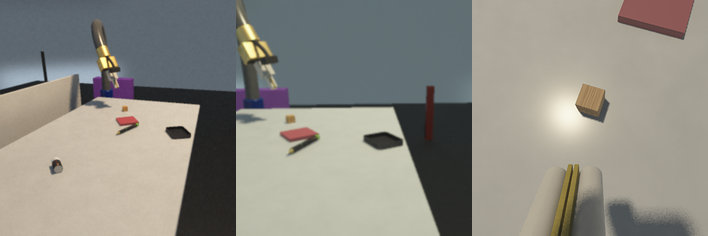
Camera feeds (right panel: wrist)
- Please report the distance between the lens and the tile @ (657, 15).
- Around 8.3 inches.
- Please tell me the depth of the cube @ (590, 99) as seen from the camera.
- Around 7.0 inches.
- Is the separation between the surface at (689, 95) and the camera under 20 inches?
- Yep.
